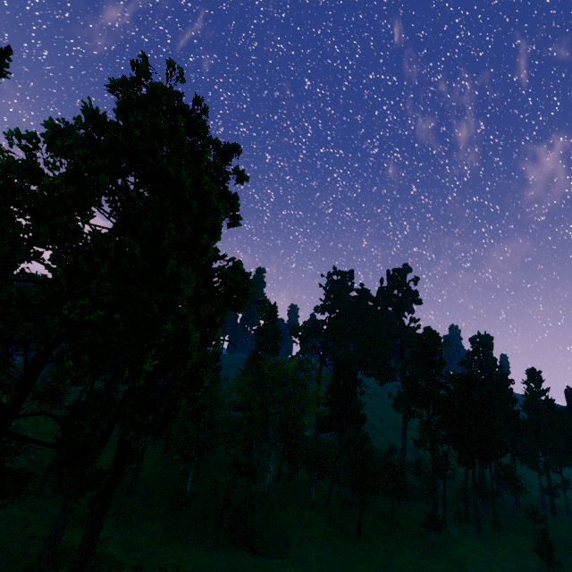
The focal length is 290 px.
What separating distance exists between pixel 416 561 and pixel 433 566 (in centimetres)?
253

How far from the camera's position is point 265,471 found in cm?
6400

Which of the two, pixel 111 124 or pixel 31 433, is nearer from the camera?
pixel 111 124

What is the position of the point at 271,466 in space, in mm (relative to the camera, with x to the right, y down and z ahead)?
(-2264, 27647, 43906)

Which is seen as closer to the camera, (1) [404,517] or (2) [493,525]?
(1) [404,517]

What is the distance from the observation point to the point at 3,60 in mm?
54156

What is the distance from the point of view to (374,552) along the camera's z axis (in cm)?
3997

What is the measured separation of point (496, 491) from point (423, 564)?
4900 centimetres

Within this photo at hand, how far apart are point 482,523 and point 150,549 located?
2623 inches

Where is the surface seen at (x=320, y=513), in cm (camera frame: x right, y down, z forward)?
(550, 3634, 4569)

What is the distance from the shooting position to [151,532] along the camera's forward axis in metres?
33.7

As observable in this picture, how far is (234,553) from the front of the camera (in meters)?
32.8

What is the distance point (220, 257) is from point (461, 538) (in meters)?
65.4

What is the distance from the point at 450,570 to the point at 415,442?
55.2ft

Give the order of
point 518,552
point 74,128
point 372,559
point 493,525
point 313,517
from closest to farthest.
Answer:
point 74,128 < point 372,559 < point 313,517 < point 518,552 < point 493,525

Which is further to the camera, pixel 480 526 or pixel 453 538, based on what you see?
pixel 480 526

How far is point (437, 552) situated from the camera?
43938 millimetres

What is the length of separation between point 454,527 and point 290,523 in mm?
36597

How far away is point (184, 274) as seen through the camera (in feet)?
40.1

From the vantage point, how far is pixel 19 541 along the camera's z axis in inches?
944

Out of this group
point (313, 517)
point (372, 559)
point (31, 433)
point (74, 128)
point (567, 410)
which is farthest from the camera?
point (567, 410)

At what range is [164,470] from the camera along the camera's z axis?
52219mm

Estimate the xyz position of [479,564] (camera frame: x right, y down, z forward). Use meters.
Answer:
(29.20, 42.01, 43.16)
